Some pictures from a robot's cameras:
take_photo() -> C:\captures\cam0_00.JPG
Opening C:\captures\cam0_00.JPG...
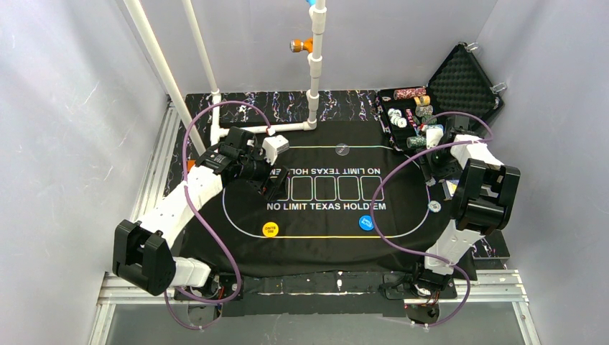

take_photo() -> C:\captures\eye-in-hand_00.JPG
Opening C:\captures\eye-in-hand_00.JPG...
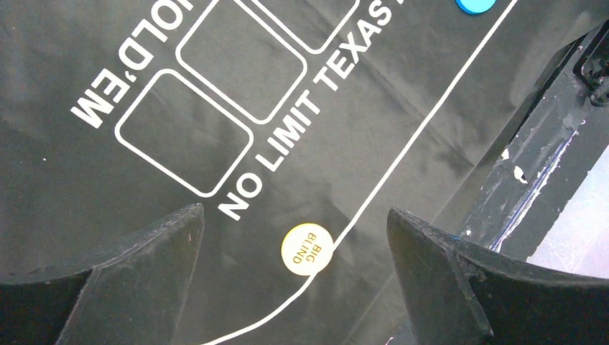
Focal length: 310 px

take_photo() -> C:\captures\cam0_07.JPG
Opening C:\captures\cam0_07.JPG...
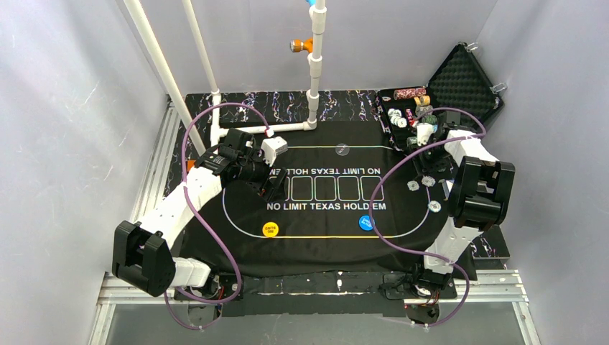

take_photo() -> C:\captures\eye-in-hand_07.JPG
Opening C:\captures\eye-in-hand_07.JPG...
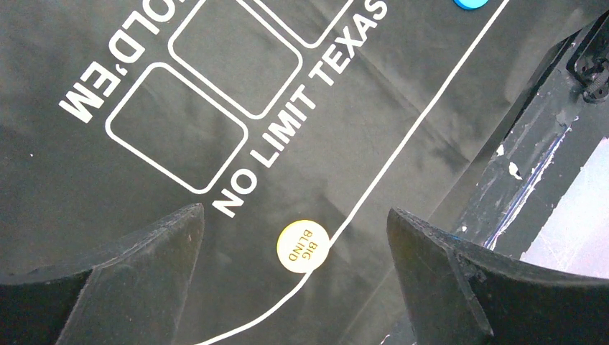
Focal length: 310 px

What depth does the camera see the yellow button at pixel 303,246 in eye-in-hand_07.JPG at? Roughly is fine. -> 294 mm
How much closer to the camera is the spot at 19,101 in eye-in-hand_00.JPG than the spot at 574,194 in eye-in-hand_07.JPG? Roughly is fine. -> 158 mm
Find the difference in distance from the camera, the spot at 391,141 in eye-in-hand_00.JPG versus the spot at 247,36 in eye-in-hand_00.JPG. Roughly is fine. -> 46 mm
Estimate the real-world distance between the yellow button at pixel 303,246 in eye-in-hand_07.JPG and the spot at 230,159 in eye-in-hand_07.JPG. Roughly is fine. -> 107 mm
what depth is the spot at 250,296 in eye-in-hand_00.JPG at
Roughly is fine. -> 290 mm
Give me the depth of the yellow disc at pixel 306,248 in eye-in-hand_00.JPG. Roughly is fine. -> 298 mm
